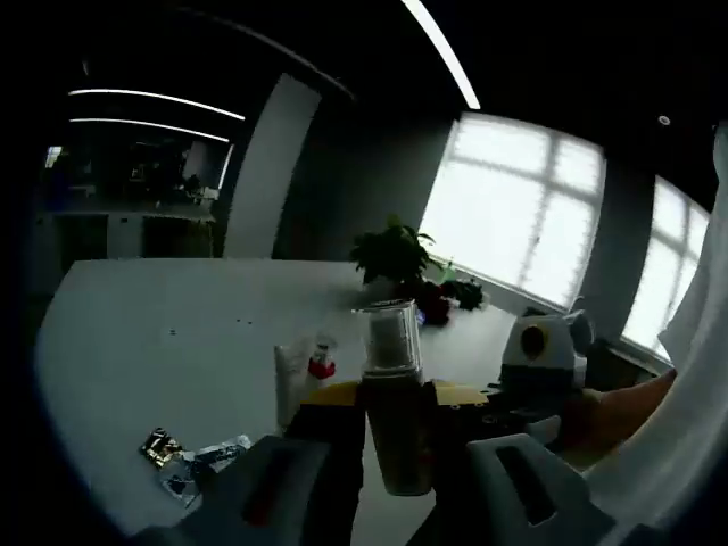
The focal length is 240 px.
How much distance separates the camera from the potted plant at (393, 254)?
Maybe 39.9 inches.
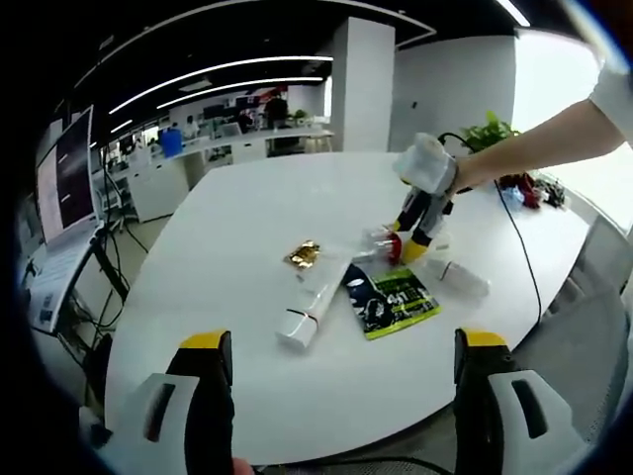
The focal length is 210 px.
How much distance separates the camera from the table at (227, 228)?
Maybe 17.2 inches.
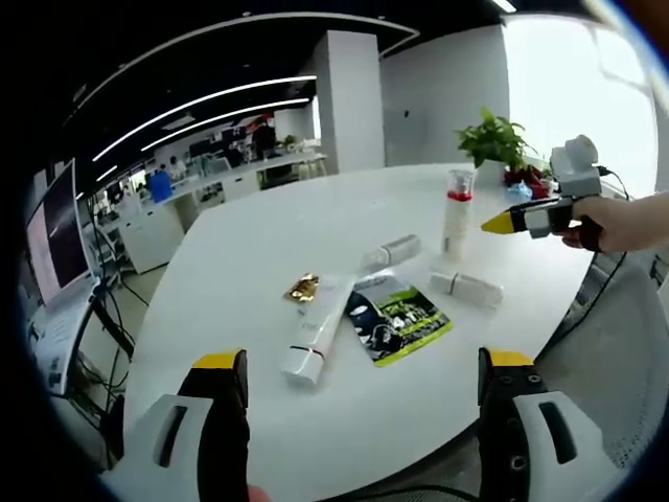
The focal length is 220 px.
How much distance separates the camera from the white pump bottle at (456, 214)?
Maybe 13.8 inches.
